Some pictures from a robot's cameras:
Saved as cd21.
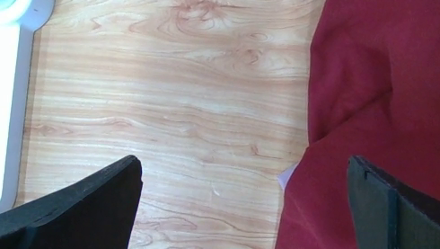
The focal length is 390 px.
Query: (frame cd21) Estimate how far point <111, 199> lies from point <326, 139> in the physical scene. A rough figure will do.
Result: approx 182 mm
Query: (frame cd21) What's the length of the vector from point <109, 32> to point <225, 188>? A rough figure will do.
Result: Straight line: 162 mm.
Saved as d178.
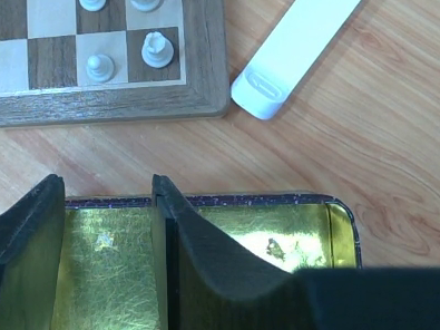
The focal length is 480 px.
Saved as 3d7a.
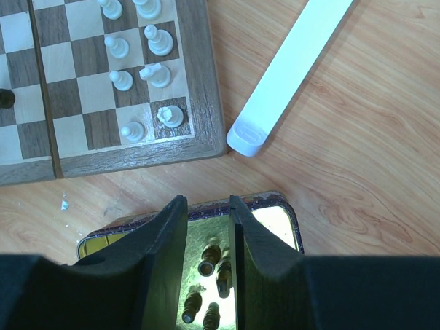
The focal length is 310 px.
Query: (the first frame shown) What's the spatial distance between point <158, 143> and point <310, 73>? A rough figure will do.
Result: About 135 mm, straight-line.
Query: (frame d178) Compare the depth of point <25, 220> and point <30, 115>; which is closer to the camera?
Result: Point <25, 220>, I think.
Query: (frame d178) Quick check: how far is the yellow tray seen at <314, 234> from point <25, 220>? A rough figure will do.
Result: Approximately 217 mm.
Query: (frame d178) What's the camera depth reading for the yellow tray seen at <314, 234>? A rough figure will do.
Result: The depth is 293 mm.
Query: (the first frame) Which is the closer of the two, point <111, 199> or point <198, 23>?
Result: That would be point <111, 199>.
